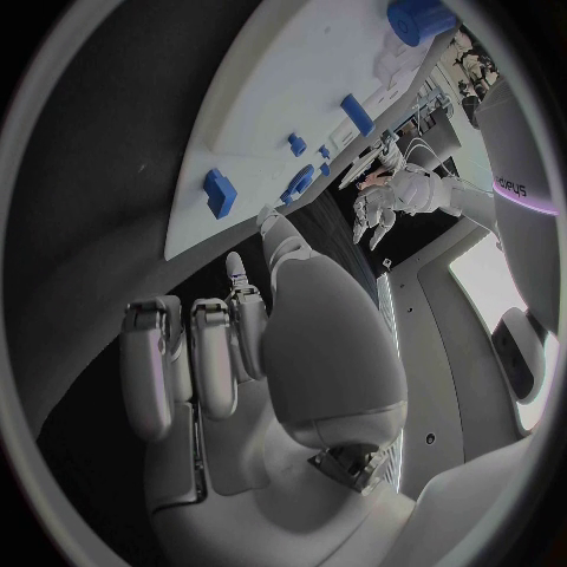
So how far away from us is the spot at pixel (204, 217) in this picture? No need to be exact. Reply in plain English. It's 153 millimetres away.
Is the camera closer to the spot at pixel (148, 203) than to the spot at pixel (158, 147)? True or false? false
Estimate depth: the spot at pixel (187, 123). No need to be exact. Reply in plain English. I'd say 63 millimetres.
in the picture how much farther away the spot at pixel (403, 252) is than the spot at pixel (253, 165)
No need to be exact. Reply in plain English. Looks like 2463 millimetres.
how far between the spot at pixel (410, 300) and the spot at pixel (158, 147)
No need to be exact. Reply in plain English. Estimated: 2868 millimetres.
Give the depth of the spot at pixel (410, 300) relative to the camera. No need to be exact. Reply in plain English. I'd estimate 1982 millimetres.
